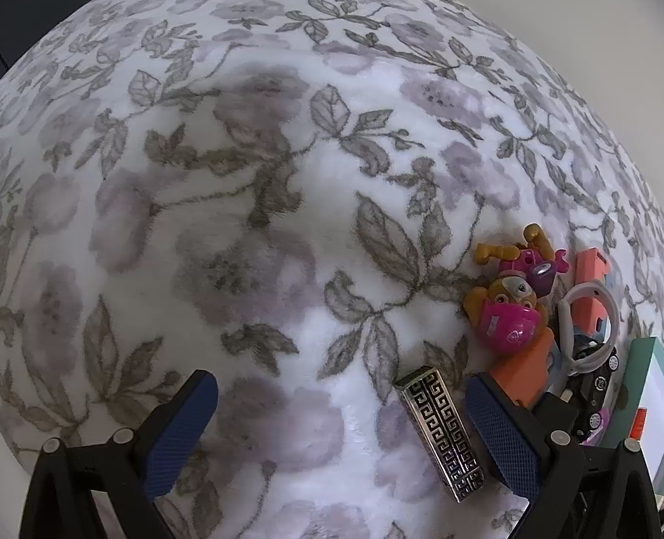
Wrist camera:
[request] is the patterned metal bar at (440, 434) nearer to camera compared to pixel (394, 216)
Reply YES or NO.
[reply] YES
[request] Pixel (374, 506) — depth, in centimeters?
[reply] 11.9
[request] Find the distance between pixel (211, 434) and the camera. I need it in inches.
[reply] 4.7
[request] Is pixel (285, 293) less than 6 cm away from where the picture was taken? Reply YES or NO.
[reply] NO
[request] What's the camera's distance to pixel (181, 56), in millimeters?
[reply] 172
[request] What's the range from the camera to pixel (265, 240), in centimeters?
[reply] 14.6
